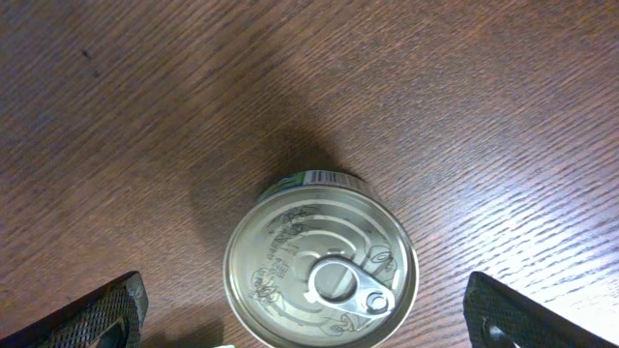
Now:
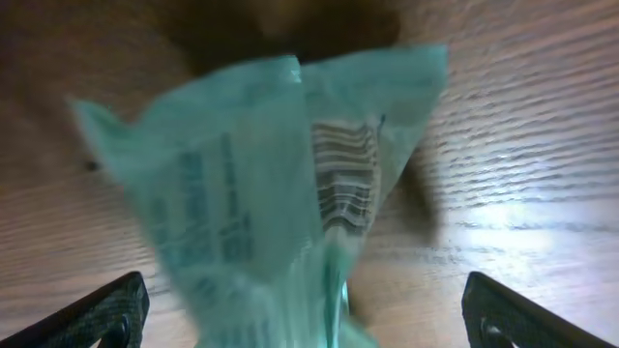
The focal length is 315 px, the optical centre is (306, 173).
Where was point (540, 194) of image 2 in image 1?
out of view
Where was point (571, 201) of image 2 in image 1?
out of view
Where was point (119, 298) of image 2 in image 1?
on the gripper
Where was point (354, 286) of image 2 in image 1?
out of view
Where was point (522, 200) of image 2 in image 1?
out of view
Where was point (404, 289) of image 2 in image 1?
out of view
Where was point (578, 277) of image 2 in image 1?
out of view
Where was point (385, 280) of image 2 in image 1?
out of view
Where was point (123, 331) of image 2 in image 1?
on the gripper
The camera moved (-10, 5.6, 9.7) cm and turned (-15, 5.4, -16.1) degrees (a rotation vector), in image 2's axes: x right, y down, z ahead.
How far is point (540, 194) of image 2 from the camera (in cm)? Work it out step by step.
In image 1: out of view, so can't triangulate
Depth ≈ 9.7 cm
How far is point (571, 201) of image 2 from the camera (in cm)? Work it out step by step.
In image 1: out of view, so can't triangulate
Depth ≈ 9.8 cm
